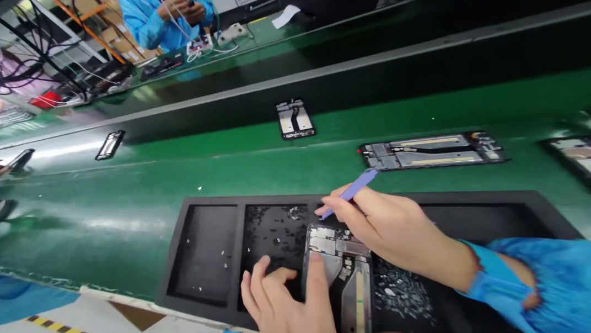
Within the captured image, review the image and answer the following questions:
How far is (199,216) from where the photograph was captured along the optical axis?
1.006ft

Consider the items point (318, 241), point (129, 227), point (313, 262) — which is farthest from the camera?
point (129, 227)

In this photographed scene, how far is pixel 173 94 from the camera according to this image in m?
1.75

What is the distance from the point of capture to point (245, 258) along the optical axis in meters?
0.27

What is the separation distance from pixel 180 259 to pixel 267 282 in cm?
18.8

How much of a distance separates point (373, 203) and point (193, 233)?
30.2 centimetres

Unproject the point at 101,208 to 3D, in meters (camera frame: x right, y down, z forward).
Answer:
(-0.503, 0.147, 0.329)

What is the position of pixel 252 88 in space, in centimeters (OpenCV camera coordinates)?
(-14.2, -33.3, 55.4)

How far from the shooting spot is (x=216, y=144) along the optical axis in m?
0.42

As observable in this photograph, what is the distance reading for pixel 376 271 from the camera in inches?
10.45

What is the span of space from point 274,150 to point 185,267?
1.130 feet

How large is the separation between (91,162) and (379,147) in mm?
864

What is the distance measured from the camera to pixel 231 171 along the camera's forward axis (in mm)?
371

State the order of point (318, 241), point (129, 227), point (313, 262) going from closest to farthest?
1. point (313, 262)
2. point (318, 241)
3. point (129, 227)

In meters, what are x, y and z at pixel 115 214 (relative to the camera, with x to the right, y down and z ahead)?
(-0.440, 0.159, 0.319)

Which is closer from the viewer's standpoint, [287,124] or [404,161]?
[404,161]

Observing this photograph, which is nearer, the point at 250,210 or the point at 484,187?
the point at 250,210

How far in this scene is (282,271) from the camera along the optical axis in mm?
216

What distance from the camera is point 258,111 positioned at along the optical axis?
680 mm

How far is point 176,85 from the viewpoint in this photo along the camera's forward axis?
5.315ft

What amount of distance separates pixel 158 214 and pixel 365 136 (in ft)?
1.60

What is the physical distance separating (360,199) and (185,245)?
1.013ft
